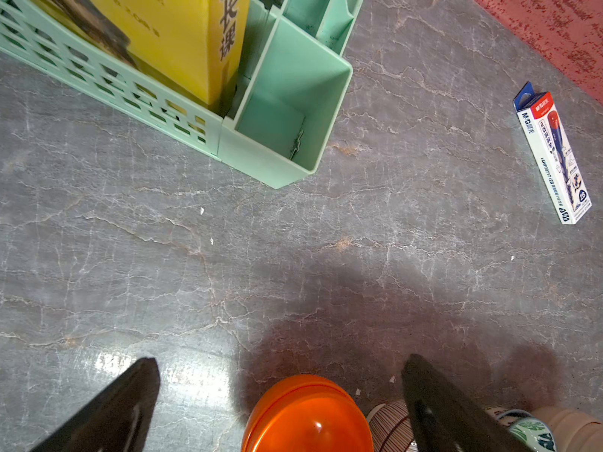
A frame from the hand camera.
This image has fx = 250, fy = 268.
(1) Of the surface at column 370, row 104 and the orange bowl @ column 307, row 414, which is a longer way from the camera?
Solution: The surface at column 370, row 104
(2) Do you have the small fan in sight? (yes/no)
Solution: No
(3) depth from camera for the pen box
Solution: Around 393 mm
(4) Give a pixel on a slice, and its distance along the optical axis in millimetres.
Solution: The camera can't see the slice from here.
